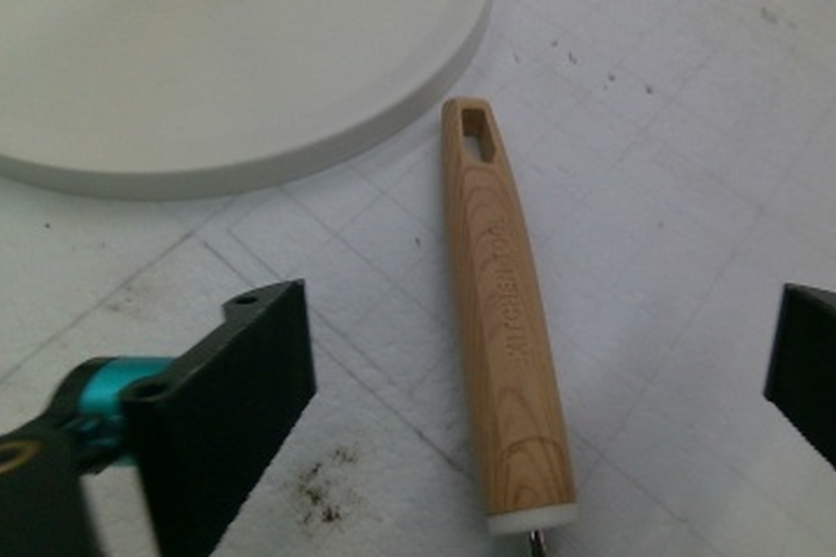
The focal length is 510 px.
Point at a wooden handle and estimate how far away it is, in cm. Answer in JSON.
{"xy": [512, 388], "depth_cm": 11.3}
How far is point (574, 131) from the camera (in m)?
0.171
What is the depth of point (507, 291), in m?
0.126
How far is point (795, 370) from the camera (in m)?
0.090
